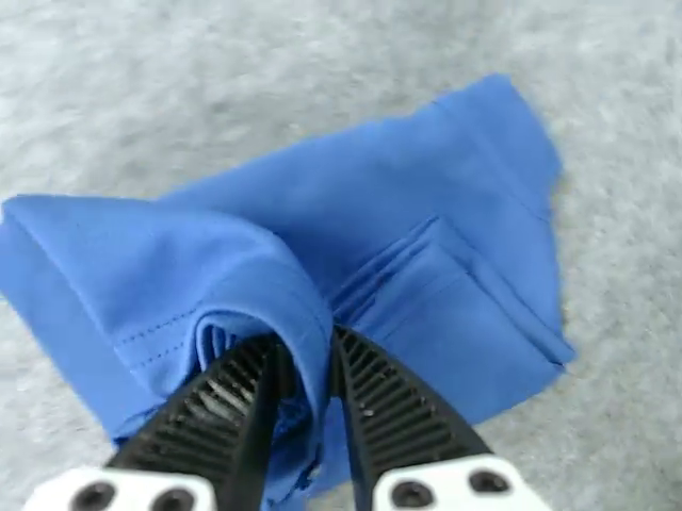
Q: which is nearer, the surface at 369,92 or the surface at 111,408
A: The surface at 111,408
Q: Range to the surface at 569,242 (millimetres)? A rough figure will do.
A: Roughly 211 millimetres
Q: What is the depth value of the surface at 587,101 (millimetres)? A rough figure will do.
A: Roughly 208 millimetres
Q: At what distance from the camera does the surface at 548,433 appear (millimetres)? A rough figure will do.
A: Roughly 215 millimetres
Q: How far does the camera sit from the surface at 415,18 (millimetres)? A rough figure will do.
A: Roughly 201 millimetres
